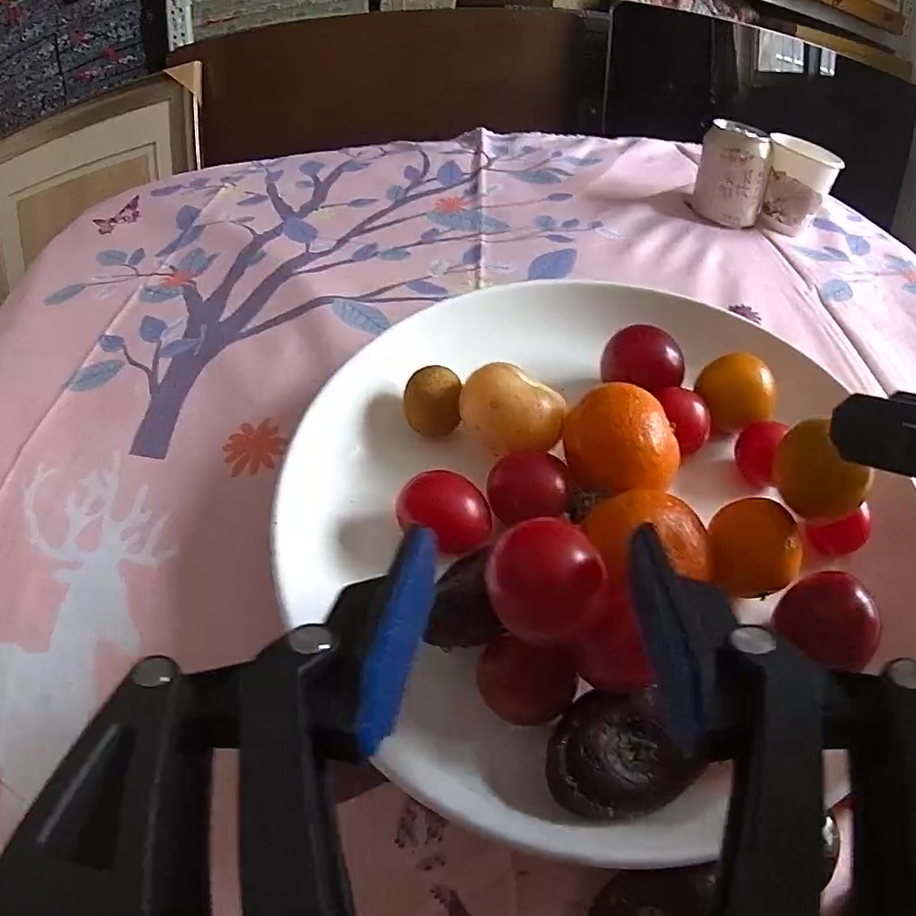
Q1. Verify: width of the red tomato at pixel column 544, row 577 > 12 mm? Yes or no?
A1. Yes.

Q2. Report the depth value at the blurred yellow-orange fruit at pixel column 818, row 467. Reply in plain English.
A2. I'd estimate 156 mm.

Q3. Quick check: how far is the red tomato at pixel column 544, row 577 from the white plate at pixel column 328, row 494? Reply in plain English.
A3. It comes to 97 mm.

